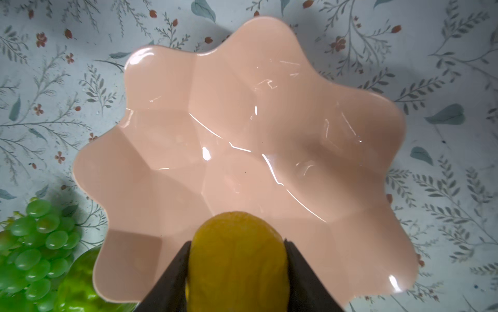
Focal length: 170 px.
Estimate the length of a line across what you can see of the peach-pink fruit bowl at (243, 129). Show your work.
Physical span ≈ 24.1 cm
Opposite edges: (77, 184), (397, 151)
Apparent span = √((397 − 77)² + (184 − 151)²) = 322 px
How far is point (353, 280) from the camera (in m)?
0.125
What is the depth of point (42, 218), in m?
0.194
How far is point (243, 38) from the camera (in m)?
0.119
